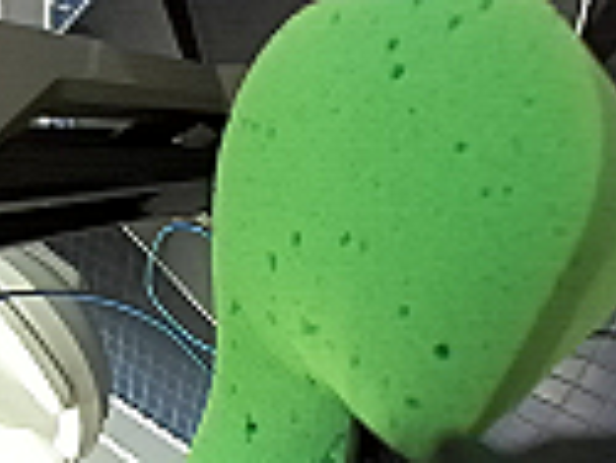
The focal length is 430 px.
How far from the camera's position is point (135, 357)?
111.9 centimetres

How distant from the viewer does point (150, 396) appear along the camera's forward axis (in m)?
1.138

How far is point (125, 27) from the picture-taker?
554 mm

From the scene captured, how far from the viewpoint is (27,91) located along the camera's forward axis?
0.613 feet

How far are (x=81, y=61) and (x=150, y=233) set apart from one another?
1.296ft

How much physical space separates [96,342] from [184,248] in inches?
11.27

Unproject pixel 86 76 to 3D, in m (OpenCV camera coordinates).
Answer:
(-0.108, -0.076, 0.213)

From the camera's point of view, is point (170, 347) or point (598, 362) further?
point (170, 347)

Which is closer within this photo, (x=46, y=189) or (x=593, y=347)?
(x=46, y=189)

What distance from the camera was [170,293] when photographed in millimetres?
1028

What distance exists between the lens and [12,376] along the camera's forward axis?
831 mm

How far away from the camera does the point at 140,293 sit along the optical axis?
1.051 meters

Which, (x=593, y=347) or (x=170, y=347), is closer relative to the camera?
(x=593, y=347)

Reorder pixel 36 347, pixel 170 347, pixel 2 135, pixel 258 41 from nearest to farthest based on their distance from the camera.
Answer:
pixel 2 135 → pixel 258 41 → pixel 36 347 → pixel 170 347

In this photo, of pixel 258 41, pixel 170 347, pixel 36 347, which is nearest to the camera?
pixel 258 41

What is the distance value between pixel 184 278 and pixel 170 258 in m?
0.034

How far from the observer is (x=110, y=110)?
0.733 feet

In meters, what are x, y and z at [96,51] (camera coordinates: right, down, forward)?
(-0.109, -0.092, 0.223)

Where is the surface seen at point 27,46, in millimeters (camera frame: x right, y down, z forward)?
(-124, -82, 193)

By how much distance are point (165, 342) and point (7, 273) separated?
48.8 centimetres

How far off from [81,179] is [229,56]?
0.365 metres

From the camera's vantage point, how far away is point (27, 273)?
0.625 metres

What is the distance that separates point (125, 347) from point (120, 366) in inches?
2.79
